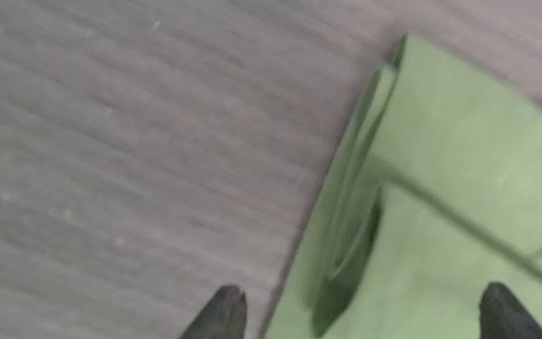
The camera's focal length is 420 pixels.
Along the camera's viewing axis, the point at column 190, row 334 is 8.8cm out.
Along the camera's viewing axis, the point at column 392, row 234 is 17.0cm out.
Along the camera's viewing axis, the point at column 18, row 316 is 15.7cm out.
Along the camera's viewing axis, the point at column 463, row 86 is 17.6cm out.
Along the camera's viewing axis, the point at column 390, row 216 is 17.0cm out.
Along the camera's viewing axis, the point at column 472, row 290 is 17.1cm out.
